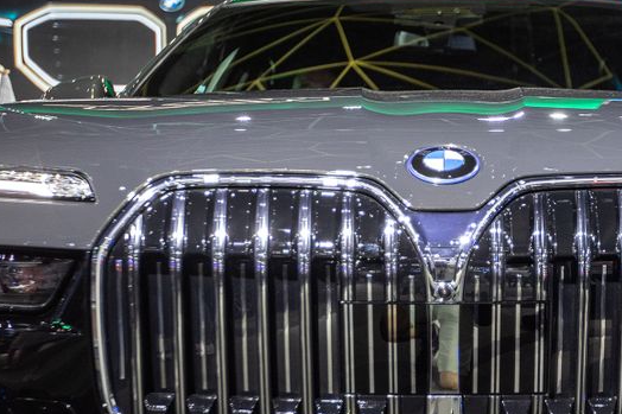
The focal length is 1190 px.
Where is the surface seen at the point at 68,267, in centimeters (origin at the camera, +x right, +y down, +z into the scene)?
(-38, 10, 191)

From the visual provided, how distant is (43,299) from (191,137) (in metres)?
0.35

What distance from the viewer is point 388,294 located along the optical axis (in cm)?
181

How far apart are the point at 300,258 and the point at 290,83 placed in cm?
155

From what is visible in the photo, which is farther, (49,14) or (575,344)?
(49,14)

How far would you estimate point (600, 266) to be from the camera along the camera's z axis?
1.79m

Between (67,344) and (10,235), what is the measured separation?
200 millimetres

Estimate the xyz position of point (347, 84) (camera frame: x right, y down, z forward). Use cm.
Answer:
(10, -33, 322)

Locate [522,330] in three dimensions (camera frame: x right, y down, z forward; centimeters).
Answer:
(32, 19, 179)

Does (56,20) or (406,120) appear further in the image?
(56,20)

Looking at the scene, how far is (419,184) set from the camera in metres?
1.86

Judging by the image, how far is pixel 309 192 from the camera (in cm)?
188

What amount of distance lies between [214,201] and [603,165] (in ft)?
2.03

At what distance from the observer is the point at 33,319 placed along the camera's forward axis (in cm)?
190

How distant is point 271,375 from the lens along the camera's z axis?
6.05 ft

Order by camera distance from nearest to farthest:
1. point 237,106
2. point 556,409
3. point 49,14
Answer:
point 556,409 < point 237,106 < point 49,14

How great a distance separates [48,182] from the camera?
1.97 m

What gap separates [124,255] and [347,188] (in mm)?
360

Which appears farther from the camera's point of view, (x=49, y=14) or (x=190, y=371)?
(x=49, y=14)

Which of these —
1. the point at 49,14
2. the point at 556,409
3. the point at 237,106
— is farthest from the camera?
the point at 49,14

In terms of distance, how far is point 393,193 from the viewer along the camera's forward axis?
1.85 meters

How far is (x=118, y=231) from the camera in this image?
1.89 metres

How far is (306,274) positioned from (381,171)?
0.67 ft
